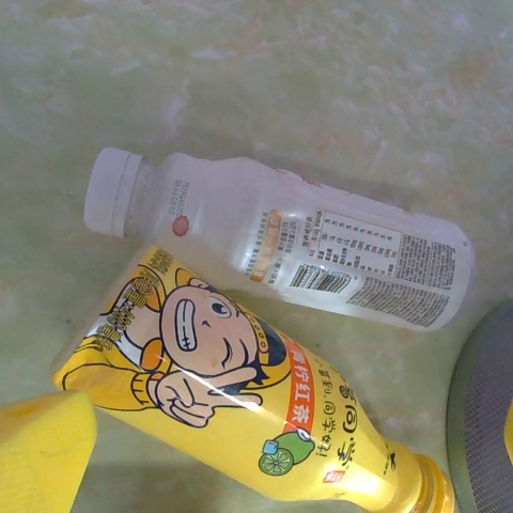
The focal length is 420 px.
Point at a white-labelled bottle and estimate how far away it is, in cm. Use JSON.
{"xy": [267, 232], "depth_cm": 19.1}
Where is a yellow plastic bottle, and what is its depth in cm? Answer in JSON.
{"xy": [174, 358], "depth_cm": 15.3}
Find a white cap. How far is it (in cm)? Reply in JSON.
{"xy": [115, 168], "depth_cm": 18.6}
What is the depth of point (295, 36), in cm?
30.1
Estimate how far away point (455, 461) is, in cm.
26.7
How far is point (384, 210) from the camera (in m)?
0.224
